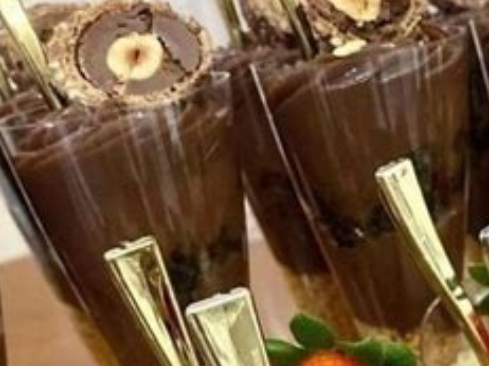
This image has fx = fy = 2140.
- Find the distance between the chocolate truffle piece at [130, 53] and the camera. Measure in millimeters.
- 409 millimetres
